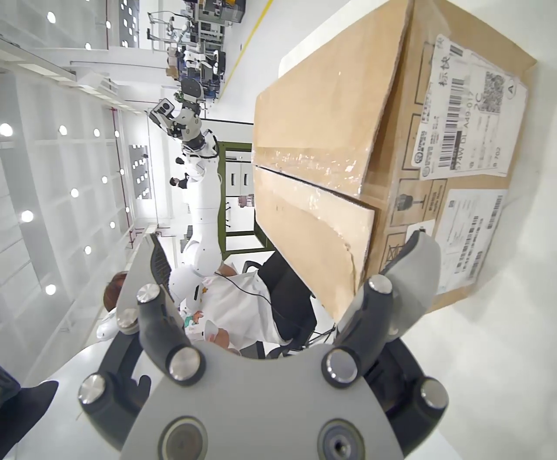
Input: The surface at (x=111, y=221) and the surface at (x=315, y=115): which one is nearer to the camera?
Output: the surface at (x=315, y=115)
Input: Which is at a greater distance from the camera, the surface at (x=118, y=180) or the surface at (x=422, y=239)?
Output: the surface at (x=118, y=180)
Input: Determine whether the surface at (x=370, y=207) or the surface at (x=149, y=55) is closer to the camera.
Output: the surface at (x=370, y=207)
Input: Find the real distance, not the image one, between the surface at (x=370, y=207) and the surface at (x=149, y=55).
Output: 648.1 cm
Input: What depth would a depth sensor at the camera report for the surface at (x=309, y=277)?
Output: 24.2 cm
